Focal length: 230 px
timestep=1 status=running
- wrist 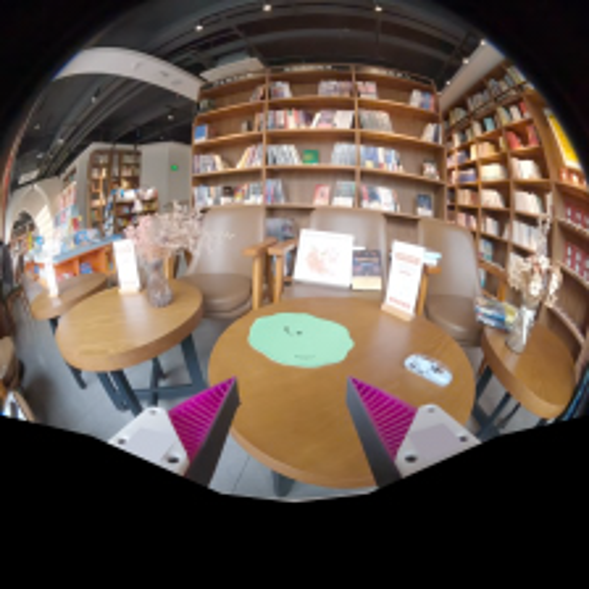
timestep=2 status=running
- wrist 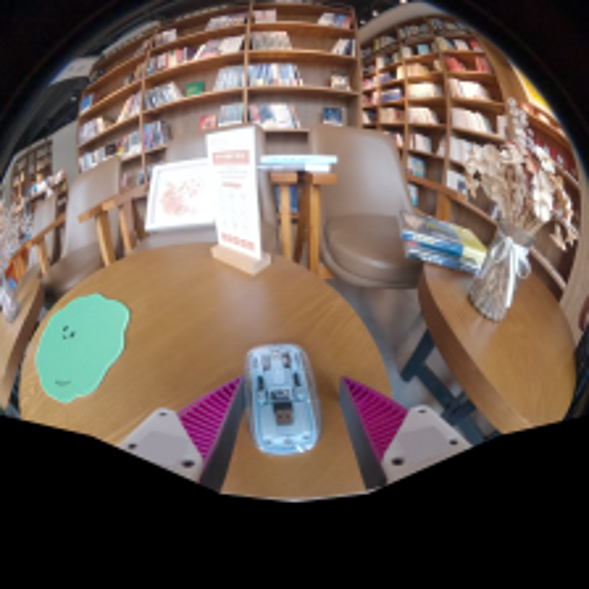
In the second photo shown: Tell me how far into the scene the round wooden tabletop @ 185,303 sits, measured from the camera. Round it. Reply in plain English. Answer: The camera is 29 cm from the round wooden tabletop @ 185,303.
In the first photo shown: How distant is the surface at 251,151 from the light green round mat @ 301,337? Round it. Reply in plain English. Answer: Somewhere around 211 cm.
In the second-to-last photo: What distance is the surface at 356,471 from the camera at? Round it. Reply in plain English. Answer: Approximately 23 cm.
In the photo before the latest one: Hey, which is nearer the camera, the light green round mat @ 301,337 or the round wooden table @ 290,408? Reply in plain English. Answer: It's the round wooden table.
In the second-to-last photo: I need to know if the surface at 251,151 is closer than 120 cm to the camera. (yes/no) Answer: No
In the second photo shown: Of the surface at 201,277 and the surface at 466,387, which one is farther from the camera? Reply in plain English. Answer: Farther: the surface at 201,277
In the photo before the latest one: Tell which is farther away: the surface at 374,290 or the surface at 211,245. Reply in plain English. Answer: The surface at 211,245 is the farther one.
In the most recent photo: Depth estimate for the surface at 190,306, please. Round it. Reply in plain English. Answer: About 29 cm.
